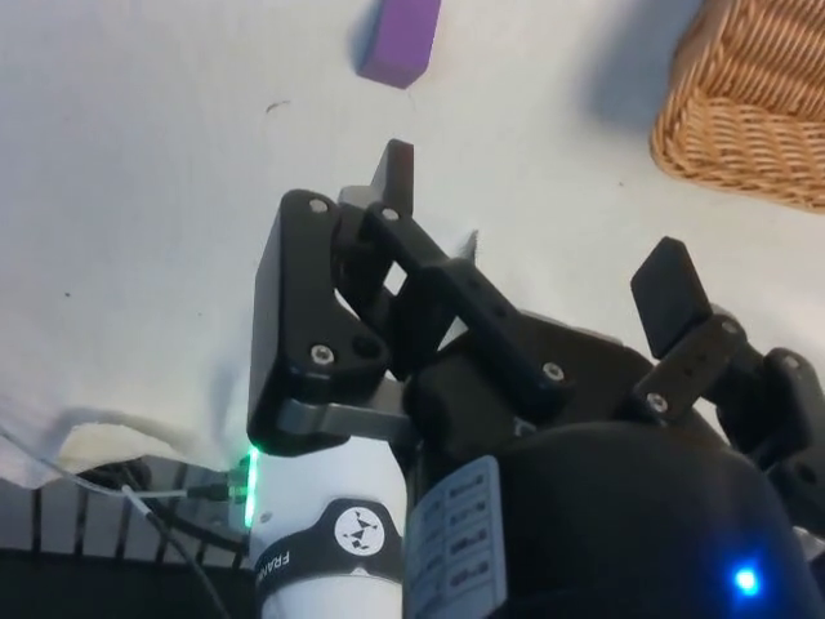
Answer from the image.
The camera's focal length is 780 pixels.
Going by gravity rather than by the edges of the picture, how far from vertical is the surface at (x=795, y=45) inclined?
88°.

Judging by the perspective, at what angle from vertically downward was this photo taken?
45°.

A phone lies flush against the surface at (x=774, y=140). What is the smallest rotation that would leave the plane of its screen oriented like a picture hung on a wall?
23°.

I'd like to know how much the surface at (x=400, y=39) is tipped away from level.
42°.

